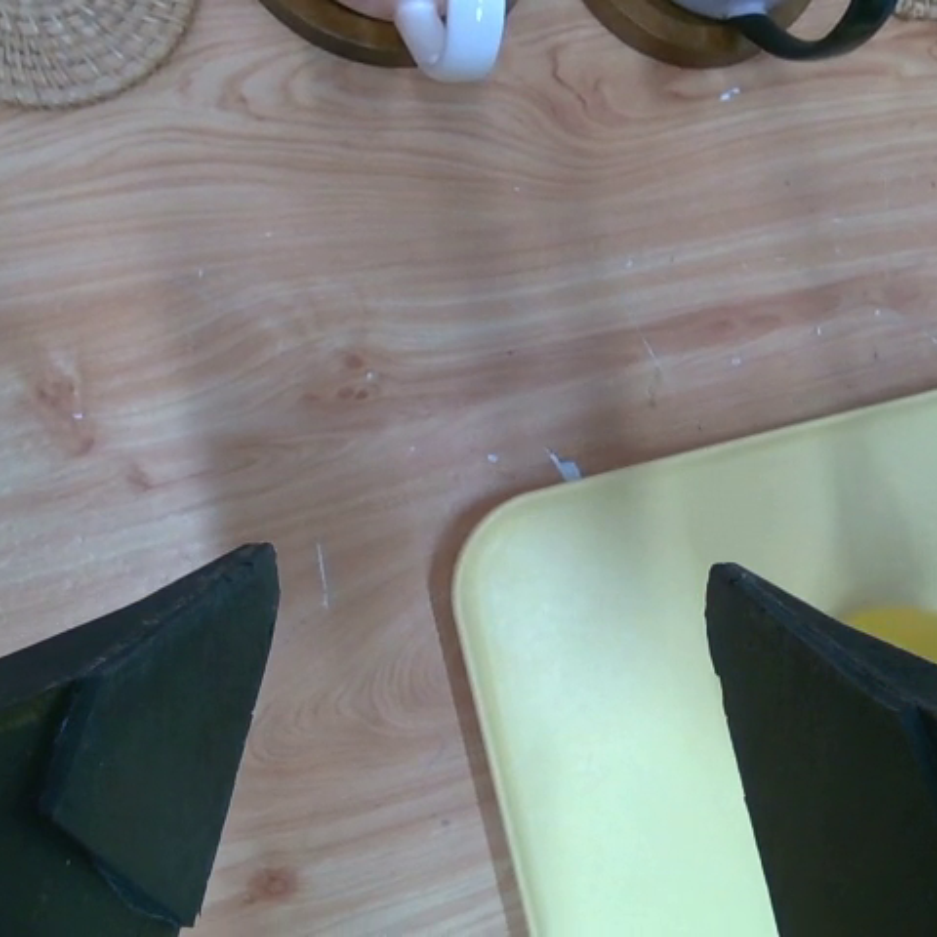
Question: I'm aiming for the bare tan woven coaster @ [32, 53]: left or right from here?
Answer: Left

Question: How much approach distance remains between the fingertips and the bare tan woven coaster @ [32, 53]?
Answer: 159 millimeters

